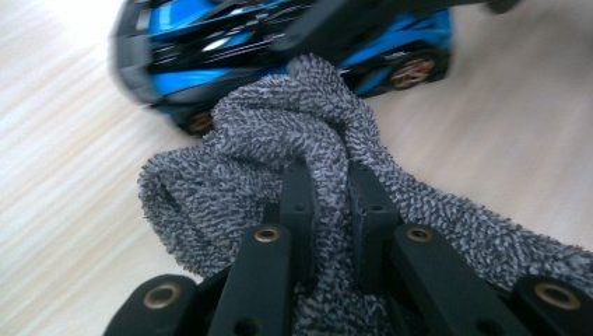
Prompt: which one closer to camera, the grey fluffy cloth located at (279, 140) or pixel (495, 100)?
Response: The grey fluffy cloth located at (279, 140), I think.

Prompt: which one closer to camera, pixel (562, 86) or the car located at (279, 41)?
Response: The car located at (279, 41), I think.

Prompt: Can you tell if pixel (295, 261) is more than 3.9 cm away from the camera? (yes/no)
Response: yes

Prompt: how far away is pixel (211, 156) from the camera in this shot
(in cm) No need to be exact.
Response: The camera is 9 cm from pixel (211, 156).

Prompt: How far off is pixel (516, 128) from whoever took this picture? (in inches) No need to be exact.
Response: Roughly 5 in.

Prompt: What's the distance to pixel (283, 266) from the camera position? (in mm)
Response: 61 mm from the camera.

